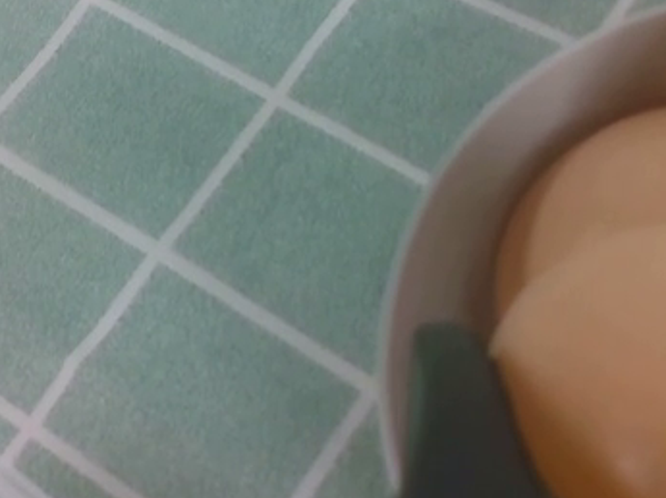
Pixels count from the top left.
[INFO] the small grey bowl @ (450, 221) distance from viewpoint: 18.1 centimeters
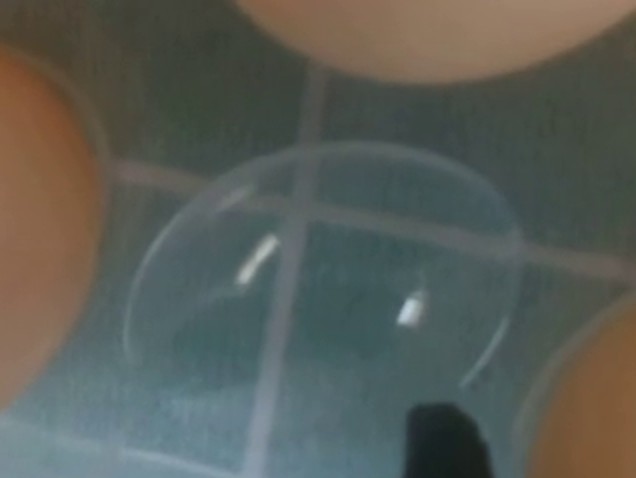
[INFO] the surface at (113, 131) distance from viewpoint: 14.2 centimeters
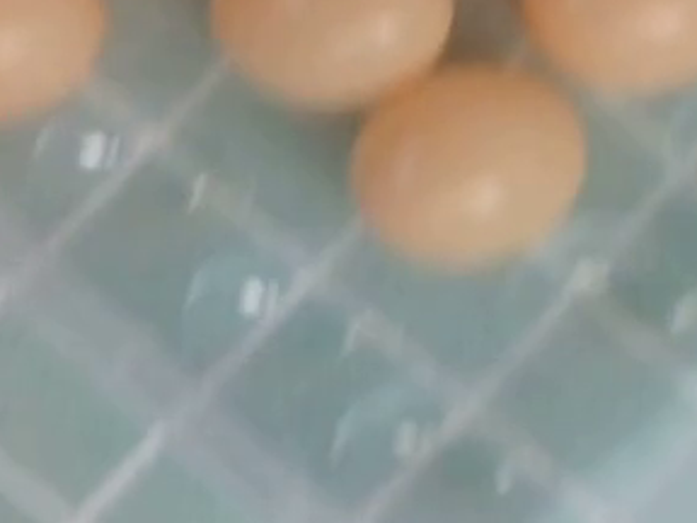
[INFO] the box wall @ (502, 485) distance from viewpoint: 33.7 centimeters
